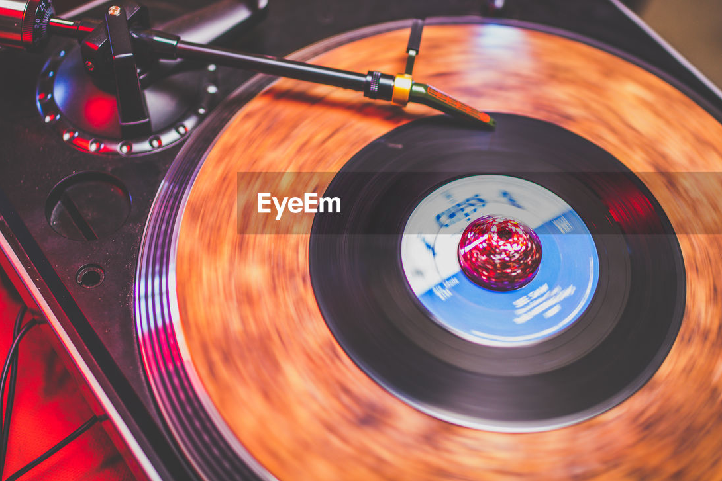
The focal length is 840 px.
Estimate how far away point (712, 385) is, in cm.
34.9
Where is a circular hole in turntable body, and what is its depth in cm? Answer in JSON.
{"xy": [88, 206], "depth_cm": 39.7}
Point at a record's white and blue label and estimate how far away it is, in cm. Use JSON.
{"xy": [483, 304], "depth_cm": 38.0}
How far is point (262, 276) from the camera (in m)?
0.367
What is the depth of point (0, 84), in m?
0.419
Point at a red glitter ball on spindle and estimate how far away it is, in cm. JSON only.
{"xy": [499, 253], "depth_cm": 37.8}
